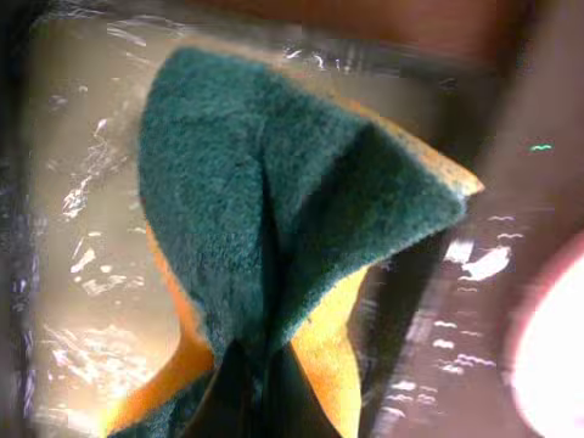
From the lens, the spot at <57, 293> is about 17.0 cm away.
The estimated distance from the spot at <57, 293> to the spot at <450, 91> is 18.7 cm.
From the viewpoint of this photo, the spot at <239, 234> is 9.4 cm away.
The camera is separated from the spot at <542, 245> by 19.5 cm.
